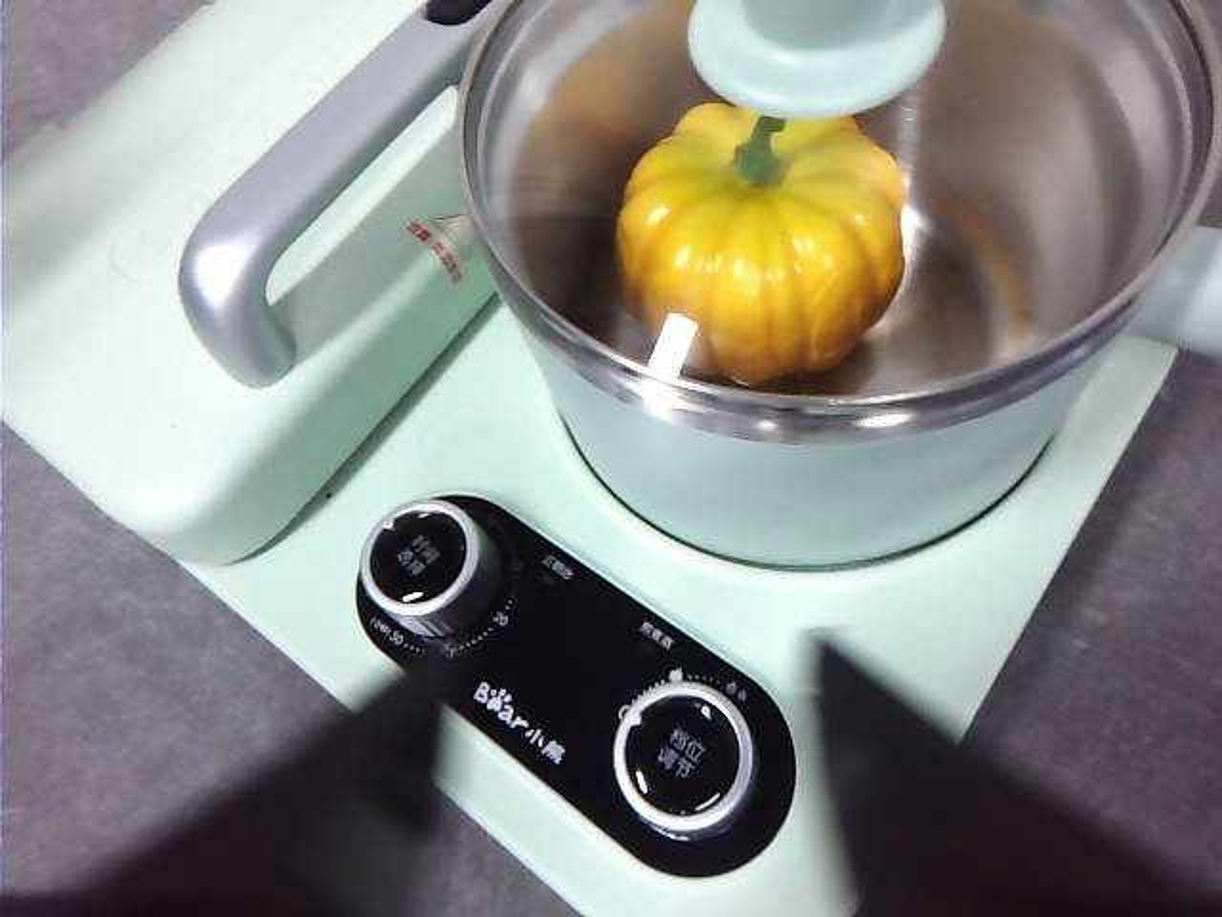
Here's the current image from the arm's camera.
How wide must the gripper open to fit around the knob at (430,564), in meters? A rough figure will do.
0.03 m
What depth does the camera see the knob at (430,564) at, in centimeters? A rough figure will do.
Depth: 23 cm.
